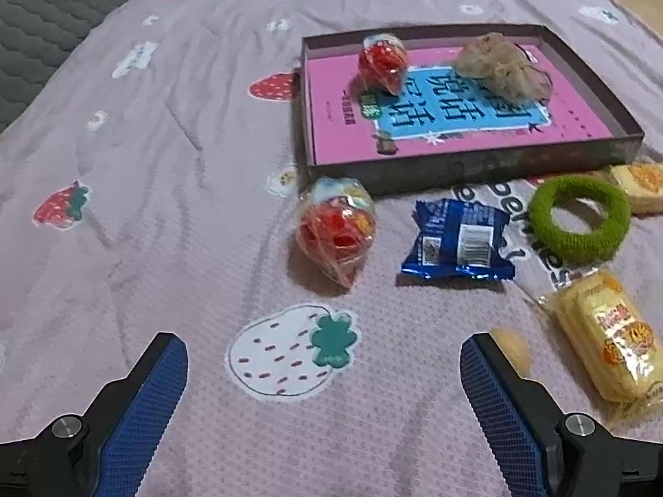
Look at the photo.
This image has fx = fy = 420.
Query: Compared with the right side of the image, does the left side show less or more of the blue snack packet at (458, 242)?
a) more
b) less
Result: b
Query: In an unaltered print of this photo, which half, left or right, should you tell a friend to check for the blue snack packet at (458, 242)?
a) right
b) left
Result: a
